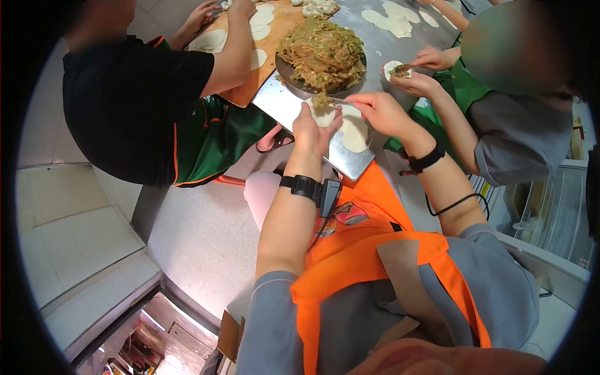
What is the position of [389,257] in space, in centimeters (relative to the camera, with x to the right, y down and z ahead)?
(10.6, 8.3, 22.7)

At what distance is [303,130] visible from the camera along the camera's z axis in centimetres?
35.0

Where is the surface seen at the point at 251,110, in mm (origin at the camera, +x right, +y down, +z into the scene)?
(-159, -237, 489)

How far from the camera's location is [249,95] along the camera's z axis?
0.43m

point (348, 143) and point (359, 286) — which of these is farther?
point (348, 143)

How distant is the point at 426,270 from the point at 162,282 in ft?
5.70

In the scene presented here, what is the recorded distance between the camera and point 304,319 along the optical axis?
191 mm

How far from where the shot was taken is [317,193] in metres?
0.35

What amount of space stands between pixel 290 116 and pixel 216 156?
22.3 centimetres

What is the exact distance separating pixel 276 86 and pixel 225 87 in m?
0.15

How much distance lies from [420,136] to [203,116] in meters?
0.51

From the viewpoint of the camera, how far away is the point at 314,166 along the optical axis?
352 mm

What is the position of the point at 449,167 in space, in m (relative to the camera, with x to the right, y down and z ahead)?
(0.243, -0.047, 0.263)

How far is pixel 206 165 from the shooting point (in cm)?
46.5

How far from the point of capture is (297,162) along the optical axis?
347 mm

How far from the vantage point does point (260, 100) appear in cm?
43.9

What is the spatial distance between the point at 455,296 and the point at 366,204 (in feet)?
1.27

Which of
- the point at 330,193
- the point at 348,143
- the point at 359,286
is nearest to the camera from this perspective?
the point at 359,286

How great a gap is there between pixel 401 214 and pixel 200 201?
3.658 ft

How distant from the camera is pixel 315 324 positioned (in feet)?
0.60

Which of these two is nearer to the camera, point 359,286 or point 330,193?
point 359,286

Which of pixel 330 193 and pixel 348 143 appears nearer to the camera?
pixel 330 193

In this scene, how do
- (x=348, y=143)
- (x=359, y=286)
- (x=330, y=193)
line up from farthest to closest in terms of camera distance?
(x=348, y=143), (x=330, y=193), (x=359, y=286)
